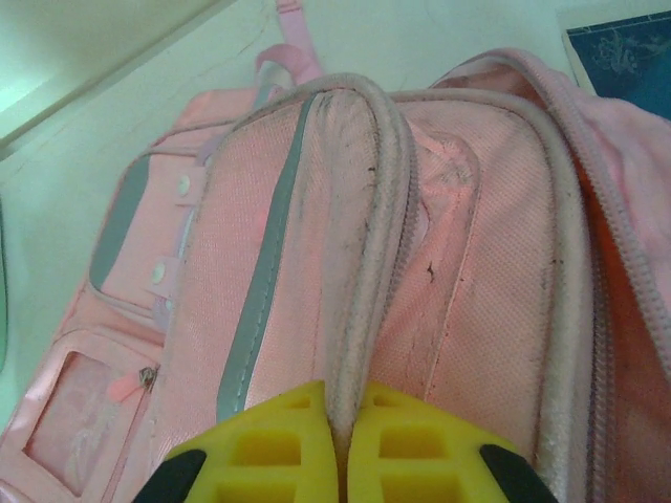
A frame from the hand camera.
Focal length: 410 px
The surface at (425, 316) and the surface at (115, 172) sit about 0.40 metres from each other.
The distance between the camera and the surface at (501, 454) comes out to 0.06 metres.
Of the pair the surface at (462, 262) and the surface at (506, 29), the one farther out is the surface at (506, 29).
From the camera, the surface at (115, 172) is more distant than the surface at (425, 316) by 0.30 metres.
From where the picture was taken, the surface at (367, 357) is about 0.08 metres away.
From the viewpoint of this photo, the surface at (28, 389) is 0.29 metres away.
The direct distance between the surface at (501, 454) and the surface at (462, 262) works out to 0.05 metres.
